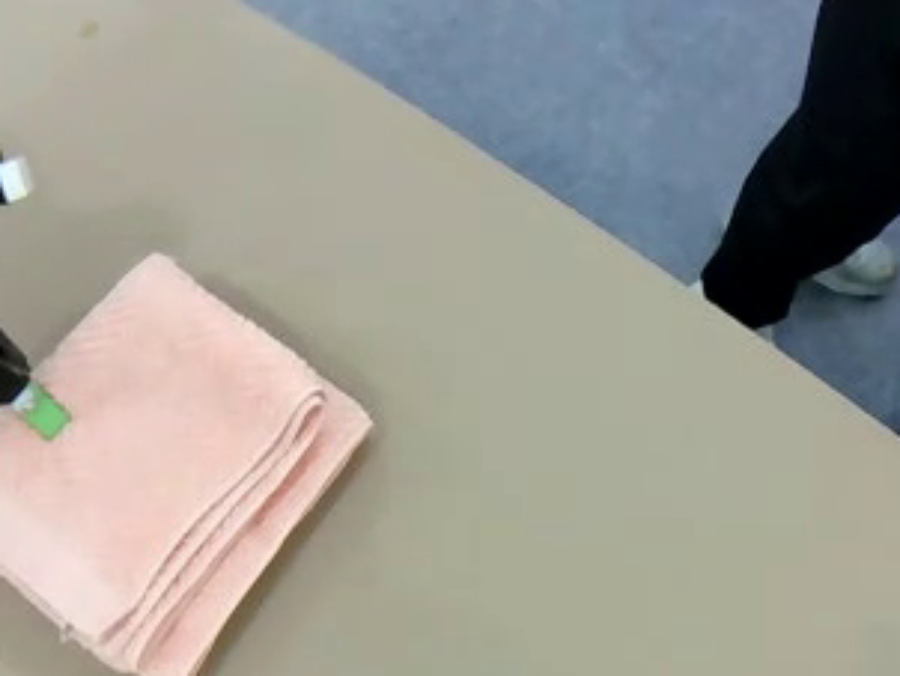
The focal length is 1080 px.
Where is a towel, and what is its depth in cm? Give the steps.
Position in the image: (141, 522)
Edge pixels: (45, 611), (259, 332)
Apparent size = √((259 − 45)² + (611 − 332)²) = 352 px
Real size ≈ 23.6 cm
Depth = focal length × real size ÷ apparent size = 1080 × 23.6 ÷ 352 = 72.4 cm
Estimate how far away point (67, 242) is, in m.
0.792
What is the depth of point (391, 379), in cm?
77.9
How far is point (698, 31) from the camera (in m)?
1.985
